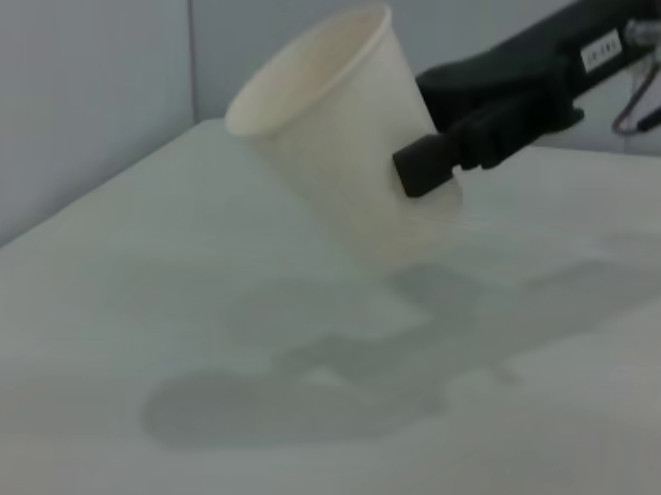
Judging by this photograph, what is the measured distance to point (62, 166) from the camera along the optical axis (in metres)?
0.750

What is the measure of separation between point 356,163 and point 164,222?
0.337m

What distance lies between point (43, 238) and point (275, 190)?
7.42 inches

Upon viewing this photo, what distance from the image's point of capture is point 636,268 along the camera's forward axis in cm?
67.9

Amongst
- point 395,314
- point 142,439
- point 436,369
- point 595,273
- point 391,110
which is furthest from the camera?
point 595,273

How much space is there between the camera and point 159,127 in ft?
2.980

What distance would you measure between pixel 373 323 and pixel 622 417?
0.146 m

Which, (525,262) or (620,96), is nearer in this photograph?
(525,262)

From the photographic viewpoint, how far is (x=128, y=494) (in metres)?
0.426

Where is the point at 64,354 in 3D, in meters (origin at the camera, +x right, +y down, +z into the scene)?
(-0.140, 0.056, 0.539)

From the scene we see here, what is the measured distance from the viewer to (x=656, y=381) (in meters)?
0.541

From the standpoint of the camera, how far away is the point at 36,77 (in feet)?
2.307

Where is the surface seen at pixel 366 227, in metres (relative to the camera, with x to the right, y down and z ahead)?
(0.015, -0.008, 0.428)

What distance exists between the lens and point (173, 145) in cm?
89.7

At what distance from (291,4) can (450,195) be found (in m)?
0.536

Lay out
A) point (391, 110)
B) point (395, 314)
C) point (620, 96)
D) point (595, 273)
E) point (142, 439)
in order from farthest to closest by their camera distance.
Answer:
point (620, 96), point (595, 273), point (395, 314), point (142, 439), point (391, 110)

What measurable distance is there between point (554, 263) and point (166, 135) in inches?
15.53

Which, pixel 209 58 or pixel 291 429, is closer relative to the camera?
pixel 291 429

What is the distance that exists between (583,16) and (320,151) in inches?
4.94

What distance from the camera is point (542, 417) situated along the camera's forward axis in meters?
0.503

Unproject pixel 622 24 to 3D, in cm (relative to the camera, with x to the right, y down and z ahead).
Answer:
(11.7, -9.0, 43.8)

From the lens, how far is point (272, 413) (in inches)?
19.38

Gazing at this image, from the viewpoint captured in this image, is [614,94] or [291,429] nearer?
[291,429]
